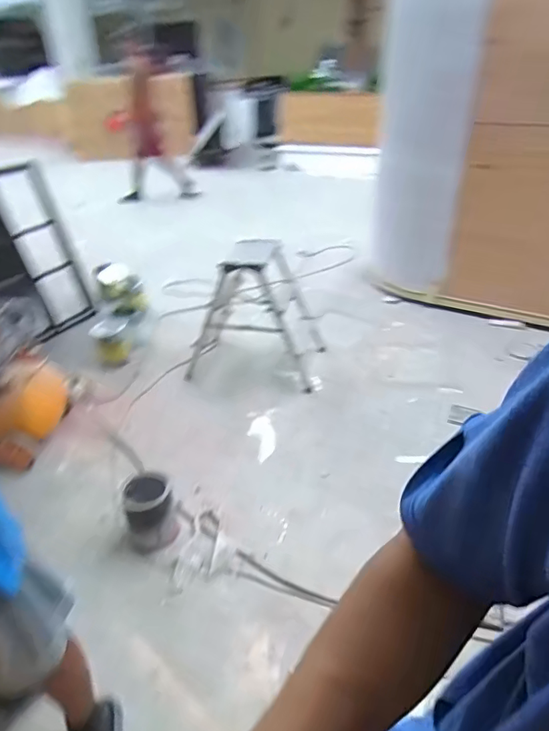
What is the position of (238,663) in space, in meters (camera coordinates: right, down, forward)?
(-0.097, 0.792, 1.301)

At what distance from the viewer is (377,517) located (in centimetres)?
172.8

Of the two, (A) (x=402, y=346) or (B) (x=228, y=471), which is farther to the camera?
(A) (x=402, y=346)

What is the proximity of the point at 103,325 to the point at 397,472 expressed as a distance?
1.52 meters

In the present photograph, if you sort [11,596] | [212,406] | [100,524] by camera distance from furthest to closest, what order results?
[212,406] > [100,524] > [11,596]

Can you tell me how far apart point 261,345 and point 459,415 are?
35.86 inches

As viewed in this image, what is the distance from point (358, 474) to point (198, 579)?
0.72 metres

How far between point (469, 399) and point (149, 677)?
5.389 feet

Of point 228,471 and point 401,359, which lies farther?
point 401,359

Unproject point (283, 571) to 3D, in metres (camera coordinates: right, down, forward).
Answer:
(0.028, 0.633, 1.506)

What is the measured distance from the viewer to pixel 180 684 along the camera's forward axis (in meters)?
1.24

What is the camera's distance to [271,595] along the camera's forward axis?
57.79 inches

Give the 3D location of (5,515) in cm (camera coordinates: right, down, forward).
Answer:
(-45.1, 25.1, 82.0)

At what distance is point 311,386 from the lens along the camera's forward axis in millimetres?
2283

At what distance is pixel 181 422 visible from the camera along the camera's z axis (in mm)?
2223

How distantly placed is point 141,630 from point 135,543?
321 millimetres

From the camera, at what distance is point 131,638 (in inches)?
51.42

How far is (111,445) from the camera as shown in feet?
6.50

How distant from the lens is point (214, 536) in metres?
1.61

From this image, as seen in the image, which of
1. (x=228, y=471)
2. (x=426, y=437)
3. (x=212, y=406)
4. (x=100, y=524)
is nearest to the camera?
(x=100, y=524)

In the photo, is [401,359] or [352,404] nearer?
[352,404]

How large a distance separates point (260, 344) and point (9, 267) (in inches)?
57.79

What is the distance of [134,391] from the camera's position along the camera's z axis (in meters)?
2.47
